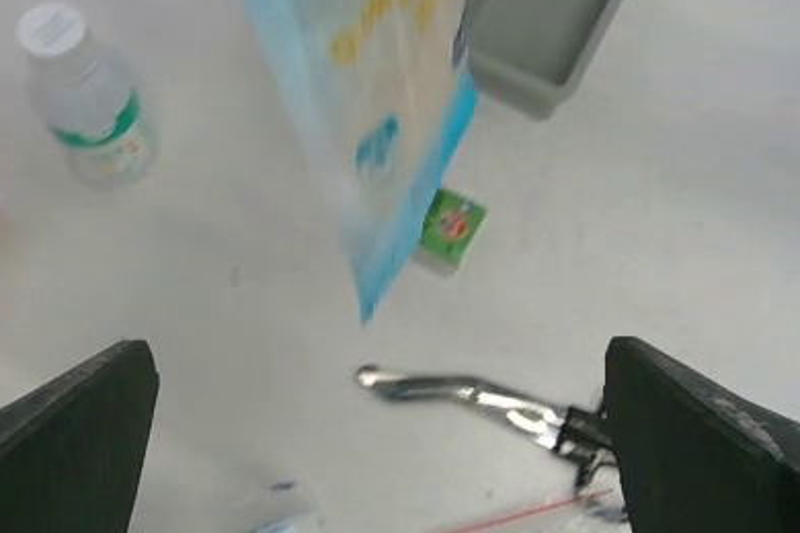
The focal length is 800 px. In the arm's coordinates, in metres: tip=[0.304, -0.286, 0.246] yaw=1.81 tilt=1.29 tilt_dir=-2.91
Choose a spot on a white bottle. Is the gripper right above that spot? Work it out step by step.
White bottle: at (85, 91)
Spot straight below the gripper: (367, 502)
Gap right in the picture ≈ -0.123 m
Gap up in the picture ≈ 0.163 m
Picture right, in the arm's axes = (cos(yaw), sin(yaw)) = (cos(1.81), sin(1.81)) = (-0.237, 0.972)
Picture up, in the arm's axes = (-sin(yaw), cos(yaw)) = (-0.972, -0.237)
Move = gap right × picture right + gap up × picture up = -0.123 × (-0.237, 0.972) + 0.163 × (-0.972, -0.237) = (-0.129, -0.158) m
Target = tip + move = (0.304, -0.286) + (-0.129, -0.158) = (0.175, -0.444) m
Distance to move = √((-0.129)² + (-0.158)²) = 0.204 m
Lined up (within 0.02 m)? 0.204 ≥ 0.02, so no
